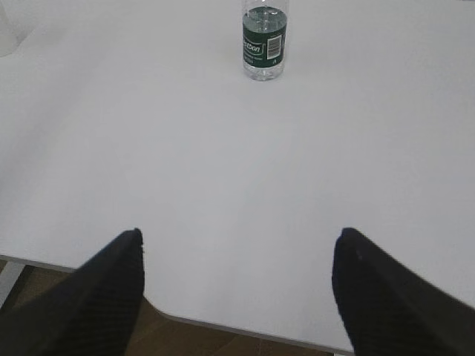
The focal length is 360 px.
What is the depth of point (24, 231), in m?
0.386
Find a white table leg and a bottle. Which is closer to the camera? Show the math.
White table leg: at (10, 282), depth ≈ 106.8 cm
Bottle: at (263, 41), depth ≈ 46.9 cm
Compare the depths: 46.9 < 106.8
Closer to the camera: bottle
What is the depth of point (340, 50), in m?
0.565
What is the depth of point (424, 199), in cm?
39.6
